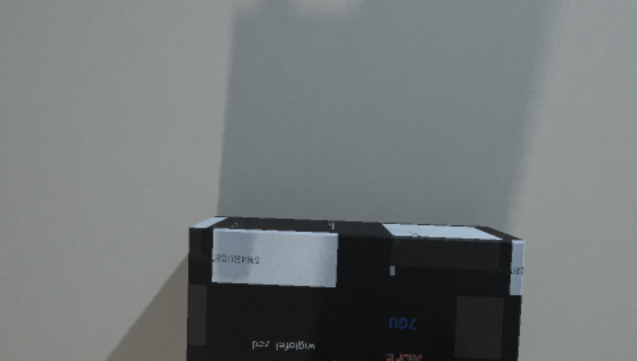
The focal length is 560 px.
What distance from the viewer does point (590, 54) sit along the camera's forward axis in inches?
8.56

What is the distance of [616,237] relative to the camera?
0.22 metres

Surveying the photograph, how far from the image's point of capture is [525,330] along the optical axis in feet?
0.72

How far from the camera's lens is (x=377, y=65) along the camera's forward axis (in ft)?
0.72

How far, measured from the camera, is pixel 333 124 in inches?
8.65

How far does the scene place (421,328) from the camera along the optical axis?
0.18 metres

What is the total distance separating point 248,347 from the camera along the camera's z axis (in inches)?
6.97

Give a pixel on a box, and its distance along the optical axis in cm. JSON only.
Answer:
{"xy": [352, 311], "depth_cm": 17.6}

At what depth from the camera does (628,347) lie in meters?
0.22
